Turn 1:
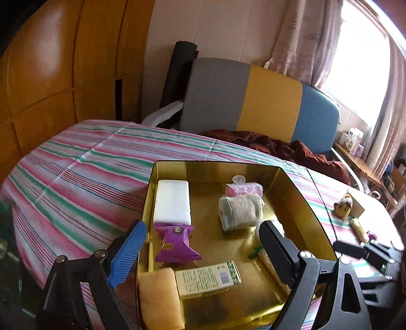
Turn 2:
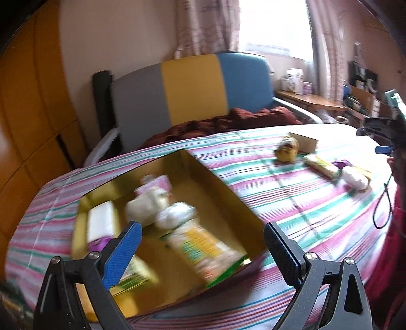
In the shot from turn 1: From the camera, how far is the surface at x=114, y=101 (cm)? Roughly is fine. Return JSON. {"answer_cm": 88}
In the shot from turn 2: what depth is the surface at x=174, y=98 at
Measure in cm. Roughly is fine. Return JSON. {"answer_cm": 89}
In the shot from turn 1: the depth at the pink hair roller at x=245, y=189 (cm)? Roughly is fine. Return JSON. {"answer_cm": 28}
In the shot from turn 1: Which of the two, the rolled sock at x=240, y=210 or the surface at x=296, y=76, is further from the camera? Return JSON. {"answer": "surface at x=296, y=76"}
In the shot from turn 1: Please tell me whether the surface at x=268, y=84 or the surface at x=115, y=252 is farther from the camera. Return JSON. {"answer": "surface at x=268, y=84"}
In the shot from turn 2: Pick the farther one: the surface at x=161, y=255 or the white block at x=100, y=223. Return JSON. {"answer": "white block at x=100, y=223"}
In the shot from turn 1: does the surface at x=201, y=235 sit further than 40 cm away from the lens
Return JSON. {"answer": false}
